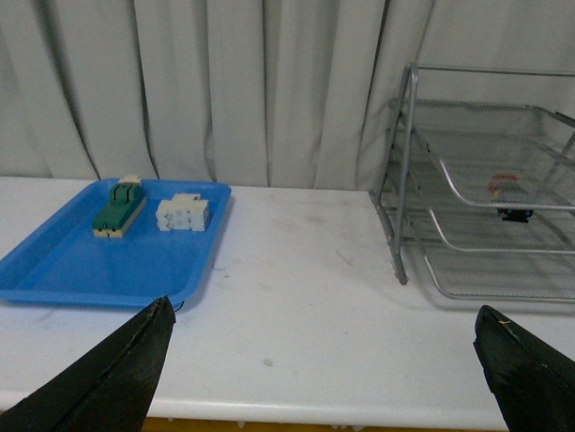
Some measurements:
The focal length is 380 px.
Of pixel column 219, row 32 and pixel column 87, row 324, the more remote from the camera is pixel column 219, row 32.
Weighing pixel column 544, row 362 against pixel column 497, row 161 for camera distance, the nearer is pixel column 544, row 362.
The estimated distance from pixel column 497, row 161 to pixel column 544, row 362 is 72 centimeters.
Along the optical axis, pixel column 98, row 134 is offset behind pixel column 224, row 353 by 29 centimeters.
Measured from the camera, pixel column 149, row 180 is 68 centimeters away.
